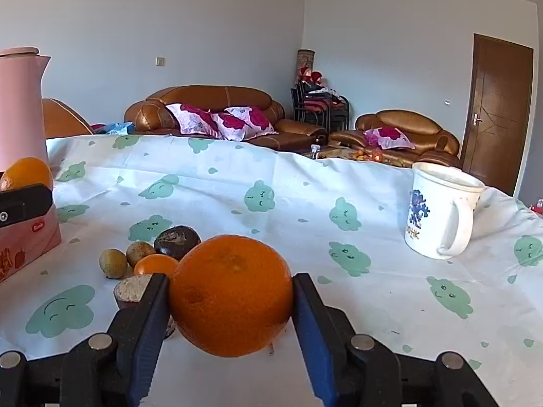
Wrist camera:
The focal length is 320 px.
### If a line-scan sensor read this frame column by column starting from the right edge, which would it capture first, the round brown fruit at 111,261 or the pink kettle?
the round brown fruit

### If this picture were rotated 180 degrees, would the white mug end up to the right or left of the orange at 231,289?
left

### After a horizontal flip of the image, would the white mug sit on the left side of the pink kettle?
yes

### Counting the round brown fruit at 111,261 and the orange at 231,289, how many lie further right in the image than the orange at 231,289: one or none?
none

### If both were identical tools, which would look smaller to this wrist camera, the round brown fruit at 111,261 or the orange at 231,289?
the round brown fruit

